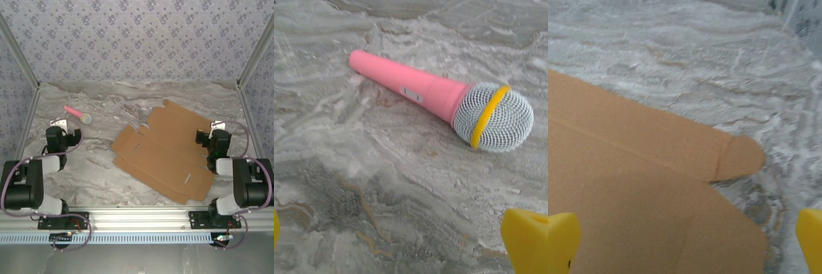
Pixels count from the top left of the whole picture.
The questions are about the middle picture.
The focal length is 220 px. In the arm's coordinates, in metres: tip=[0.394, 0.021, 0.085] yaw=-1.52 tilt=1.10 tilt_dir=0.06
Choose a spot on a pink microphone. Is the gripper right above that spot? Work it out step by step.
Pink microphone: pixel (439, 100)
Where the gripper would land: (390, 252)
Error right in the image ≈ 0.040 m
Error up in the image ≈ 0.105 m
Image right, in the arm's axes = (cos(yaw), sin(yaw)) = (cos(-1.52), sin(-1.52)) = (0.051, -0.999)
Image up, in the arm's axes = (-sin(yaw), cos(yaw)) = (0.999, 0.051)
Move = error right · image right + error up · image up = 0.040 · (0.051, -0.999) + 0.105 · (0.999, 0.051) = (0.107, -0.035) m
Goal = tip + move = (0.394, 0.021) + (0.107, -0.035) = (0.501, -0.014) m
Distance to move = √(0.107² + (-0.035)²) = 0.113 m
Lined up (within 0.02 m)? 0.113 ≥ 0.02, so no
